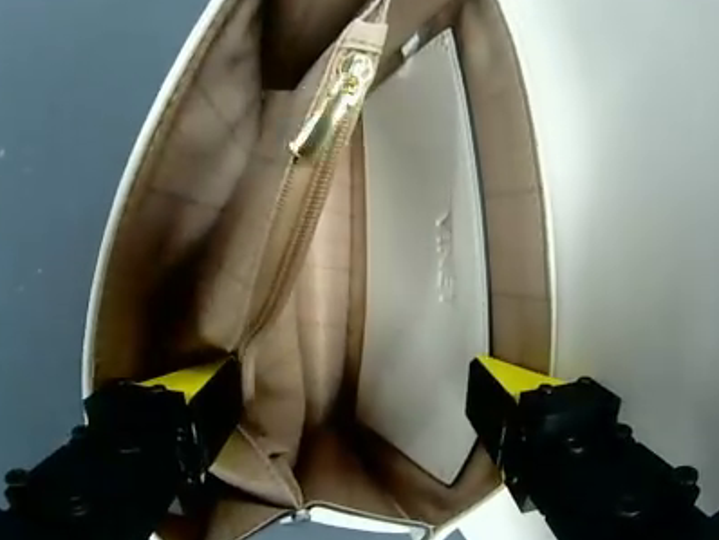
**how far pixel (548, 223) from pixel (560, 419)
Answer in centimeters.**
5.6 cm

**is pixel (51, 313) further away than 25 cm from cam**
no

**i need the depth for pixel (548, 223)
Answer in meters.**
0.101 m

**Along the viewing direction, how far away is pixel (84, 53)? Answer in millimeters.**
139 mm

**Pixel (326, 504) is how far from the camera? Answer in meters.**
0.099 m

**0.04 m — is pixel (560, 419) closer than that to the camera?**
no

